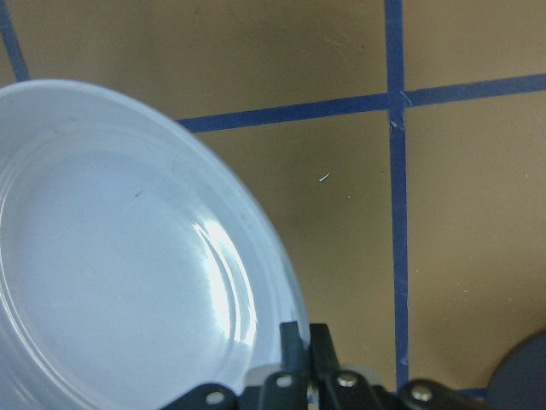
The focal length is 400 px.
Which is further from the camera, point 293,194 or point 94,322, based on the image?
point 293,194

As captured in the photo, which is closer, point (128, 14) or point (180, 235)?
point (180, 235)

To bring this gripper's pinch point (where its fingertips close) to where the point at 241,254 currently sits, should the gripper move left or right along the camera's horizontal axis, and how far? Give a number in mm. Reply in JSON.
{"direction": "left", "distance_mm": 25}

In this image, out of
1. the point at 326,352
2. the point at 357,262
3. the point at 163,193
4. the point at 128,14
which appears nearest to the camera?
the point at 326,352

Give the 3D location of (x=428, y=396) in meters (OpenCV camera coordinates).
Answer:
(0.040, 0.050, 0.103)

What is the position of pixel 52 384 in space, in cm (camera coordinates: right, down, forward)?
(-10.4, 8.4, 18.4)

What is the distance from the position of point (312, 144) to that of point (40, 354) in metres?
0.19

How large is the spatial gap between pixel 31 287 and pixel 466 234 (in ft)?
0.84

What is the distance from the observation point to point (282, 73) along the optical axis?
9.62 inches

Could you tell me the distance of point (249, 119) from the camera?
256mm

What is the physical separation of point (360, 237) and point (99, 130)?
185 millimetres

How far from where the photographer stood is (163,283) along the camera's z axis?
0.17 metres

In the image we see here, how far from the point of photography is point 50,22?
0.808 ft

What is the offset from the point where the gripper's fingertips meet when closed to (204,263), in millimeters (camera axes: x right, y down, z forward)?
(-42, -33, 9)

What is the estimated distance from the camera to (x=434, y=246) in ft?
0.90

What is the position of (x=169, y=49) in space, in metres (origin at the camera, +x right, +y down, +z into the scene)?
(-0.065, -0.096, 0.246)

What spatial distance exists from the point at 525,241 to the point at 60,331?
28.3 cm

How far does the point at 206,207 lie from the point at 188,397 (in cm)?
7.5

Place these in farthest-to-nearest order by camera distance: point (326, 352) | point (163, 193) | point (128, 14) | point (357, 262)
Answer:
point (357, 262), point (128, 14), point (163, 193), point (326, 352)

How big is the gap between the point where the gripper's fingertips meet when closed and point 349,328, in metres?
0.16

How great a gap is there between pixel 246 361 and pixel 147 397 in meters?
0.05

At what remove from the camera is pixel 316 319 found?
1.000 feet

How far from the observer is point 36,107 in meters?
0.15

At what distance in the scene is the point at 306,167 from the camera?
26.4 centimetres

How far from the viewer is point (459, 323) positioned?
0.965ft

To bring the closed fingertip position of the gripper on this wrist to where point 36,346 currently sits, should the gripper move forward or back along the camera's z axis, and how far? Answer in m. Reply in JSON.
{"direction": "forward", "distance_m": 0.023}

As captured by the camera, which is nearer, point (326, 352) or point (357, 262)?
point (326, 352)
